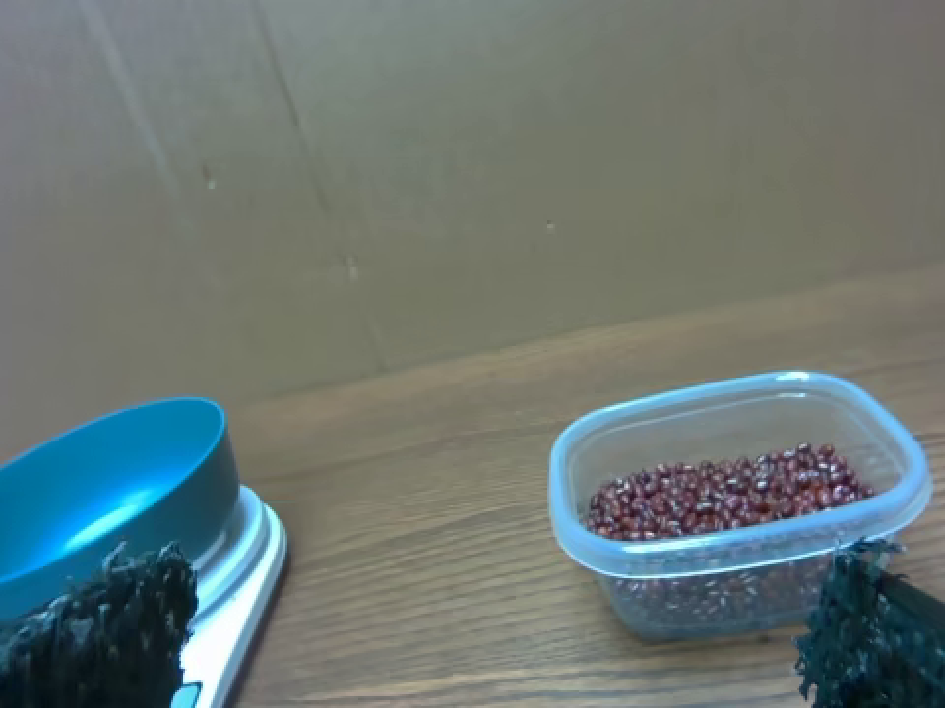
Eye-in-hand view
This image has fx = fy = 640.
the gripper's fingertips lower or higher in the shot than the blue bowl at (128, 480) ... Lower.
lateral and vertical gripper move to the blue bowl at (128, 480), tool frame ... Left by 10.2in and down by 7.4in.
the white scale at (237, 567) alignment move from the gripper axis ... Left by 6.2in and down by 7.6in.
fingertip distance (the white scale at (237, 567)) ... 12.7in.
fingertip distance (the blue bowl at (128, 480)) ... 16.8in.
